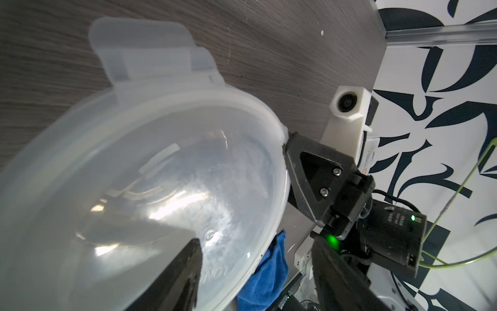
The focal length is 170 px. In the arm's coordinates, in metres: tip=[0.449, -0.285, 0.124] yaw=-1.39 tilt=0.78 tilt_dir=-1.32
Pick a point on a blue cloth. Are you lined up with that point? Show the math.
Blue cloth: pixel (259, 293)
Spot straight below the gripper: (175, 173)
Offset right in the image: about 0.087 m
Offset up in the image: about -0.248 m
Image right, in the arm's axes = (cos(yaw), sin(yaw)) = (cos(-1.39), sin(-1.39)) = (0.180, -0.984)
Image up, in the arm's axes = (-sin(yaw), cos(yaw)) = (0.984, 0.180)
Move = offset right * image right + offset up * image up = 0.087 * (0.180, -0.984) + (-0.248) * (0.984, 0.180) = (-0.228, -0.130) m
New position = tip + move = (0.449, -0.285) + (-0.228, -0.130) = (0.221, -0.415) m
Length of the move = sqrt((-0.228)^2 + (-0.130)^2) = 0.262 m
Lined up (within 0.02 m)? 0.262 >= 0.02, so no
